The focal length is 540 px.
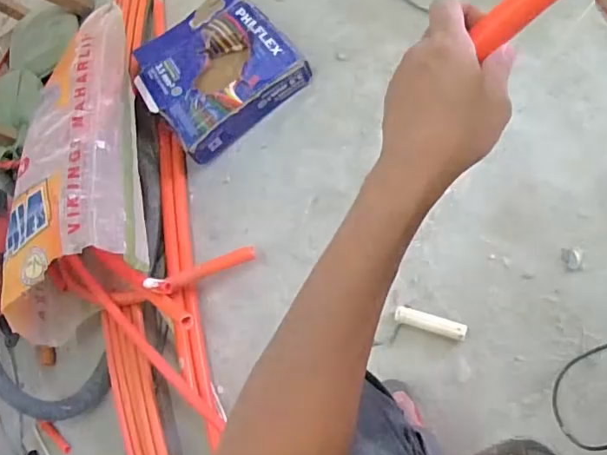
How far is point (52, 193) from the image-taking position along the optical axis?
76.7cm

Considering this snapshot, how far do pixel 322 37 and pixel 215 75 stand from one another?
21.4cm

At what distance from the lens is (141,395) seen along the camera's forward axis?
0.86 m

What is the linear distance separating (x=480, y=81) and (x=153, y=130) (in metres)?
0.87

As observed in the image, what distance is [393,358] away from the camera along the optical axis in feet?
2.58

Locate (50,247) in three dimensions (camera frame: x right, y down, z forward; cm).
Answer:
(-38.1, 0.9, 73.3)

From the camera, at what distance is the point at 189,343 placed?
864 millimetres

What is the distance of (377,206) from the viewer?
0.31m

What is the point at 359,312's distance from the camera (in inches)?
12.16

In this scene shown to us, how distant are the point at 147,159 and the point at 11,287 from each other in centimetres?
37.6

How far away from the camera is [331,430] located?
1.015 ft

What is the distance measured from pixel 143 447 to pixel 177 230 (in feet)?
1.23

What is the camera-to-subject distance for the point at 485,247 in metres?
0.78

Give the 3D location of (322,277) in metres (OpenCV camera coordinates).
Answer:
(0.011, 0.029, 0.313)

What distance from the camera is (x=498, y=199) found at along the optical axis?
80.6cm

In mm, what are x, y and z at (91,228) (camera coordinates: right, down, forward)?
(-319, -12, 752)
